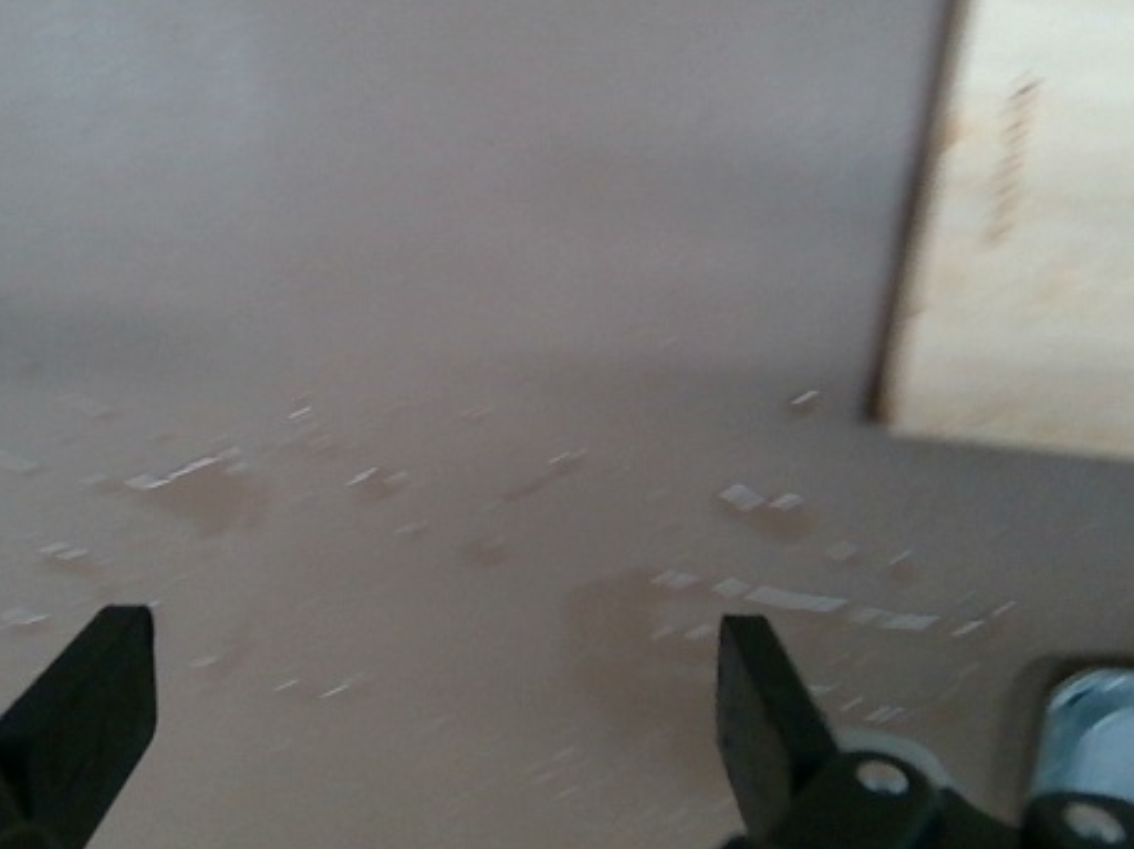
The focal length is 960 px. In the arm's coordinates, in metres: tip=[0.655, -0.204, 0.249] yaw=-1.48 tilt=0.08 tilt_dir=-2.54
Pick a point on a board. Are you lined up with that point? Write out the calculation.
Board: at (1112, 169)
Going straight down, the gripper lands at: (452, 360)
Error right in the picture ≈ 0.272 m
Error up in the picture ≈ 0.077 m
Picture right, in the arm's axes = (cos(yaw), sin(yaw)) = (cos(-1.48), sin(-1.48)) = (0.091, -0.996)
Picture up, in the arm's axes = (-sin(yaw), cos(yaw)) = (0.996, 0.091)
Move = error right × picture right + error up × picture up = 0.272 × (0.091, -0.996) + 0.077 × (0.996, 0.091) = (0.101, -0.264) m
New position = tip + move = (0.655, -0.204) + (0.101, -0.264) = (0.756, -0.468) m
Length of the move = √(0.101² + (-0.264)²) = 0.283 m
Lined up (within 0.02 m)? 0.283 ≥ 0.02, so no
